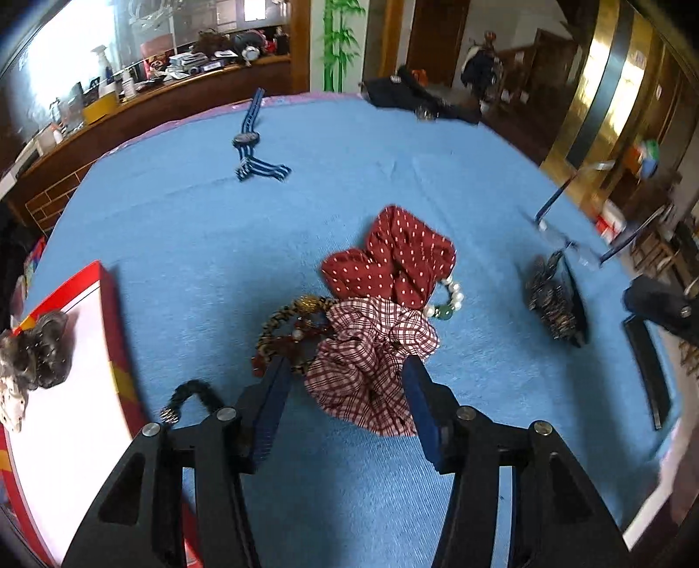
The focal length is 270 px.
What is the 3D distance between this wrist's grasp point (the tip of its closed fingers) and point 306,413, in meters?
0.06

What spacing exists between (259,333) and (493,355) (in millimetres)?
178

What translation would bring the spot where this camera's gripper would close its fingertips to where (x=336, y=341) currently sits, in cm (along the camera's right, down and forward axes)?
(-0.6, -0.7, 2.0)

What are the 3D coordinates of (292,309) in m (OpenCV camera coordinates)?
(-0.037, 0.012, 0.180)

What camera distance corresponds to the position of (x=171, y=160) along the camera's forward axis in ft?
1.03

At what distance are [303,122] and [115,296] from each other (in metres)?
0.38

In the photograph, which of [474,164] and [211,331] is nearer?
[211,331]

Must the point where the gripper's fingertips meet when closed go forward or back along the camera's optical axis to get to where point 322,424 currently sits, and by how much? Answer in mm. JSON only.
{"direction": "forward", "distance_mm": 22}

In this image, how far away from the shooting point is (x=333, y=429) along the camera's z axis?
0.15 meters

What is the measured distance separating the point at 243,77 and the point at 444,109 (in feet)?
1.61

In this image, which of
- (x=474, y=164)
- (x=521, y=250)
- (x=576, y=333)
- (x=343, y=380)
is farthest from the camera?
(x=474, y=164)

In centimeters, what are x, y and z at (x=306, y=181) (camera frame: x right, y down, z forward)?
(-4.6, -12.5, 28.3)

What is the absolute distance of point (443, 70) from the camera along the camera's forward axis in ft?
9.74

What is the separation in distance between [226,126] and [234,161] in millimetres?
156

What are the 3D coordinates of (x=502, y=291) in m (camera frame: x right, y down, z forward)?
(0.141, -0.001, 0.217)

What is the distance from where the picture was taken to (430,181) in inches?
11.92

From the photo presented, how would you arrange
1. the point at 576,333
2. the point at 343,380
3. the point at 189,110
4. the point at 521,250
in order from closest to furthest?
the point at 343,380 → the point at 576,333 → the point at 521,250 → the point at 189,110

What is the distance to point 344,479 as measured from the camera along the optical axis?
0.440 ft

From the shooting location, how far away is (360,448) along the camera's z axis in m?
0.15

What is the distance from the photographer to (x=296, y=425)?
0.15 metres

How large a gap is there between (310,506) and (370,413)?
2.86 inches

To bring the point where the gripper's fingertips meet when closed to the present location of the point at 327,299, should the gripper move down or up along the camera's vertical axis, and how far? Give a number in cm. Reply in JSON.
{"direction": "up", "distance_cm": 3.0}

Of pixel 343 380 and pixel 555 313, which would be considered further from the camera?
pixel 555 313

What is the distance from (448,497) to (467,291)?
163 millimetres

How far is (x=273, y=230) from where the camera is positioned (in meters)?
0.24

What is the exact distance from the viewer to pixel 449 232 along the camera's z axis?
253mm
